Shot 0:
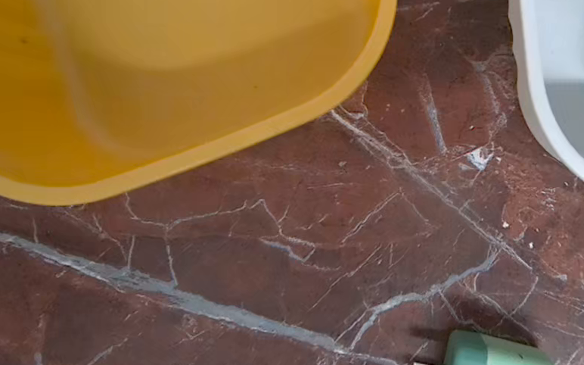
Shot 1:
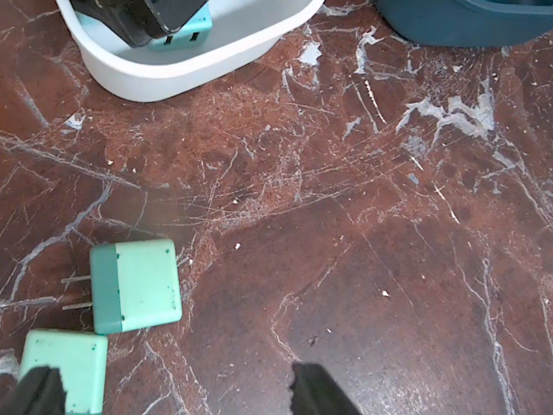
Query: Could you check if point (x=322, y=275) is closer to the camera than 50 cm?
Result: Yep
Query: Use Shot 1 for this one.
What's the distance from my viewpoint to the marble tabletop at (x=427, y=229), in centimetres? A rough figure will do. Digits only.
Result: 32
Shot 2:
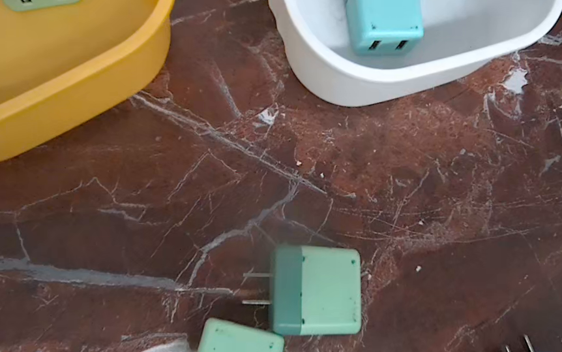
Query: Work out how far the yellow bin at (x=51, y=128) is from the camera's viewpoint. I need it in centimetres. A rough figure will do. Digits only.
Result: 23
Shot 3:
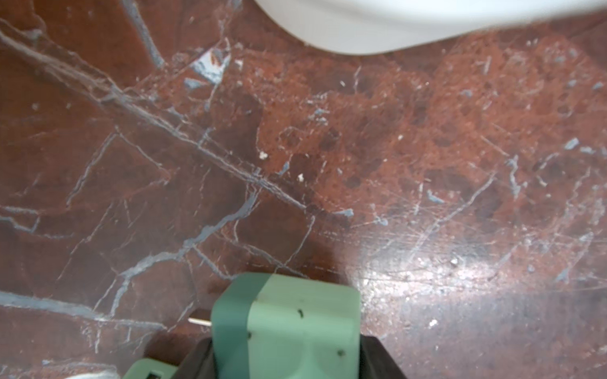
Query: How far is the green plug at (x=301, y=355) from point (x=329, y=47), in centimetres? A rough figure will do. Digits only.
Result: 9
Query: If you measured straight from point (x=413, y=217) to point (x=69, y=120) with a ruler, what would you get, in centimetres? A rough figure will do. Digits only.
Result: 13
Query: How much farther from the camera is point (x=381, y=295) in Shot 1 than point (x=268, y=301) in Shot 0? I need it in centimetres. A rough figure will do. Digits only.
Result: 5
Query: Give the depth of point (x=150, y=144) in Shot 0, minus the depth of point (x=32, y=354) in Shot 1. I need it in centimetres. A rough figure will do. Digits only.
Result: 6
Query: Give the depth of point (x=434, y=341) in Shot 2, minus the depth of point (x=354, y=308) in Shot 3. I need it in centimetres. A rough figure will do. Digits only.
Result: 17
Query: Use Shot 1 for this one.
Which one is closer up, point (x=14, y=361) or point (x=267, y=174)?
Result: point (x=14, y=361)
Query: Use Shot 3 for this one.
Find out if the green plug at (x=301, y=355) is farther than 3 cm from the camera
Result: Yep
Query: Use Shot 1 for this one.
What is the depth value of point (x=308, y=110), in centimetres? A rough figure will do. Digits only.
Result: 31
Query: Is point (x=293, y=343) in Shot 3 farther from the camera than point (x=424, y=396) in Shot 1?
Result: Nope
